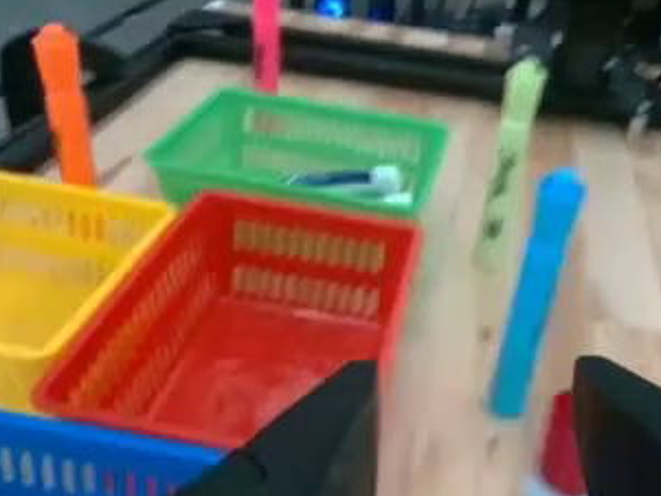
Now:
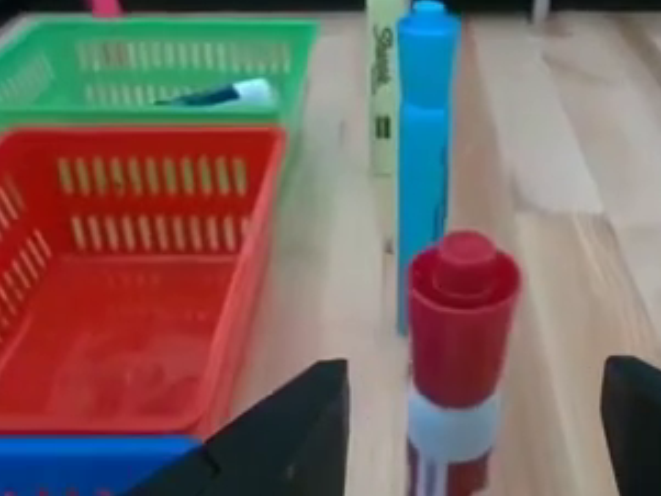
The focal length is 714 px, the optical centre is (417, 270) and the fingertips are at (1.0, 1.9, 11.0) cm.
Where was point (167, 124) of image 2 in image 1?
[330, 207]
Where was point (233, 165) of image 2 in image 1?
[374, 249]
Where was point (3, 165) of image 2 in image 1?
[197, 221]
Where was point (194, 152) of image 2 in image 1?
[345, 234]
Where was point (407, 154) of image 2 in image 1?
[529, 278]
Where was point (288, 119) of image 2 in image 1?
[423, 216]
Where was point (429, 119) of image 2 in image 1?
[548, 253]
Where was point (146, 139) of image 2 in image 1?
[311, 217]
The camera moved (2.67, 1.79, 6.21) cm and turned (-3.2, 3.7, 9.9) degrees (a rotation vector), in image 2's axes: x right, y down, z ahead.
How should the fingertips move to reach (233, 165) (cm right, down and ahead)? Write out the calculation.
In image 1: (374, 249)
Lens distortion: small
With the camera's turn undone = (374, 249) rotated by (3.2, -3.7, -9.9) degrees = (321, 221)
Disparity in x = 321 - 233 = 88 px
Pixels from centre = 321 - 417 = -96 px
Depth = (focal length * move right - pixels from centre * move ahead) / disparity = (714 * 2.67 - (-96) * 6.21) / 88 = (1906.38 - (-596.16)) / 88 = 2502.54 / 88 = 28.4 cm
Right of the camera = (x - centre x) * depth / focal length = (233 - 417) * 28.4 / 714 = -7.3 cm
Down from the camera = (y - centre y) * depth / focal length = (165 - 270) * 28.4 / 714 = -4.2 cm
Offset = (right, down, depth) - fingertips = (-7.3, -4.2, 28.4) - (1.0, 1.9, 11.0) = (-8.3, -6.1, 17.4) cm
Would the fingertips close on that exact spot? no
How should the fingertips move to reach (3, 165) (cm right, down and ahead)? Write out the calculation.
In image 1: (197, 221)
Lens distortion: small
With the camera's turn undone = (197, 221) rotated by (3.2, -3.7, -9.9) degrees = (136, 223)
Disparity in x = 136 - 3 = 133 px
Pixels from centre = 136 - 417 = -281 px
Depth = (focal length * move right - pixels from centre * move ahead) / disparity = (714 * 2.67 - (-281) * 6.21) / 133 = (1906.38 - (-1745.01)) / 133 = 3651.39 / 133 = 27.5 cm
Right of the camera: about -16.1 cm
Down from the camera: about -4.1 cm
Offset = (right, down, depth) - fingertips = (-16.1, -4.1, 27.5) - (1.0, 1.9, 11.0) = (-17.1, -6.0, 16.5) cm
Would the fingertips close on that exact spot? no
